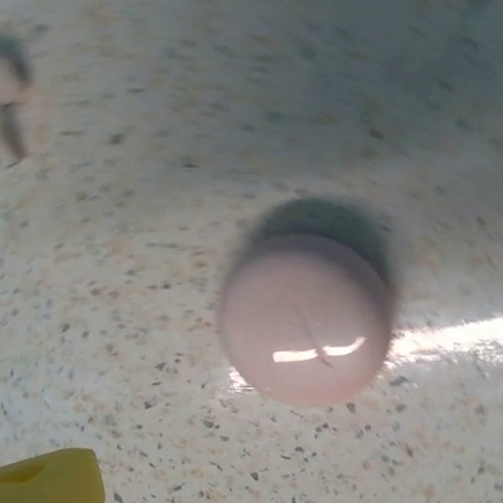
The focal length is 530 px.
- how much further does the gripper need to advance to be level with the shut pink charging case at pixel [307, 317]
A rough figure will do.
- 5 centimetres
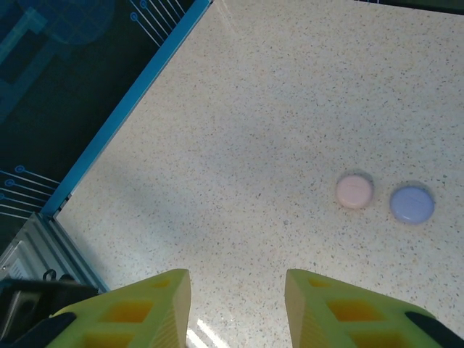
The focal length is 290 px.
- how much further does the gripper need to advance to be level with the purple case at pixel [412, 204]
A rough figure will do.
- 24 centimetres
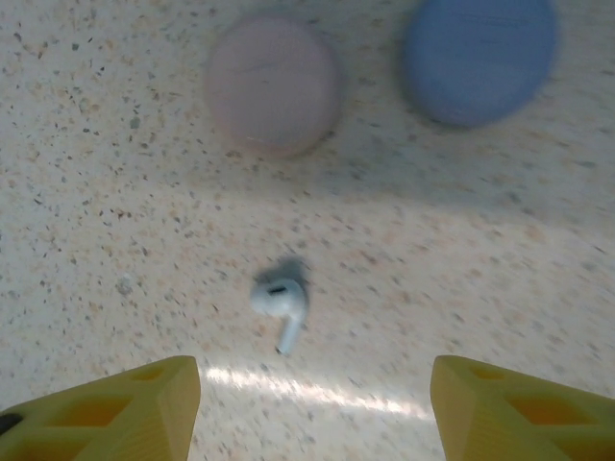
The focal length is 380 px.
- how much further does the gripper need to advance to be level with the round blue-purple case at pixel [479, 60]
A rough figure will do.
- 6 centimetres
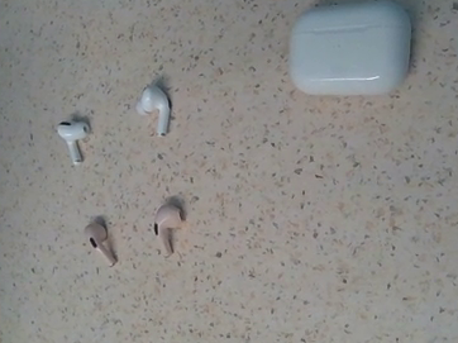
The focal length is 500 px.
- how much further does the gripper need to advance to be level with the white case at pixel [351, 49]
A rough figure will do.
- 16 centimetres
